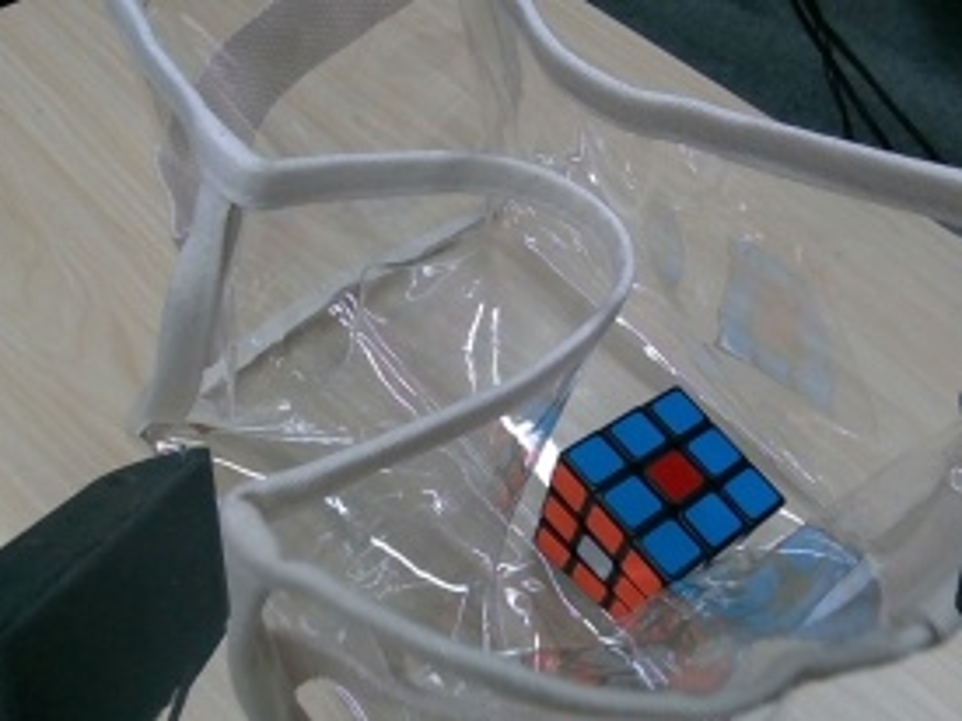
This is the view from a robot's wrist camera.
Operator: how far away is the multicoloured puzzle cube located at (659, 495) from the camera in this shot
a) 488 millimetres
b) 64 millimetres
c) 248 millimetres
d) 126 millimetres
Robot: c
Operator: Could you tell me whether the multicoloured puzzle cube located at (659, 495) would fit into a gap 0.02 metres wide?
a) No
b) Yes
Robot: a
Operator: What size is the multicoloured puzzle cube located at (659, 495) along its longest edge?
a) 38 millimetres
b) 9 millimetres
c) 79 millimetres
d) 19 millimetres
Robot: c
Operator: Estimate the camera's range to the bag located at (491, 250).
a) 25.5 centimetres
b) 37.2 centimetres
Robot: b
